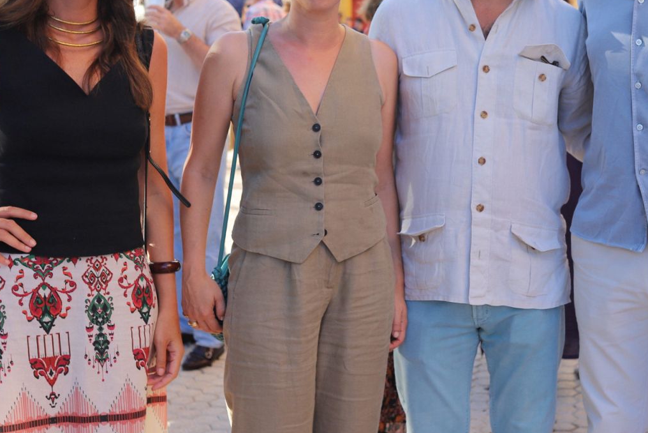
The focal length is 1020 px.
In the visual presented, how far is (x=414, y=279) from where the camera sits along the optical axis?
310cm

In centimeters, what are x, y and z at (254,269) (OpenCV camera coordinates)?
(-19, 15, 287)

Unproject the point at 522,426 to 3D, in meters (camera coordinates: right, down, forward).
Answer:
(0.59, 0.63, 3.06)

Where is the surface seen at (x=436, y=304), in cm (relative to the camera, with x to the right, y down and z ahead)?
(34, 26, 309)

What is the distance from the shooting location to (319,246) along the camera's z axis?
9.38ft

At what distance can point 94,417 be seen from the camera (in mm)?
2764

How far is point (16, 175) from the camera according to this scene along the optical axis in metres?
2.71

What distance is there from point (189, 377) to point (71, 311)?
3.27 metres

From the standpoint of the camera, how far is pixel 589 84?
3113 millimetres

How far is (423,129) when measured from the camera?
306 cm

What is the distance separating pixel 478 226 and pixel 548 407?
591mm

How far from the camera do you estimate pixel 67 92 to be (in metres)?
2.68

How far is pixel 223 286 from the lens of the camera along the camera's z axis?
2985 millimetres

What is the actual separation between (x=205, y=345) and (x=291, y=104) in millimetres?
3590

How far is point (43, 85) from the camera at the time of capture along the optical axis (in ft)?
8.75

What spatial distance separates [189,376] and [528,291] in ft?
10.9

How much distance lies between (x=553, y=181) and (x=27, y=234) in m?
1.50

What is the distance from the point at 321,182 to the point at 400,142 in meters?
0.41
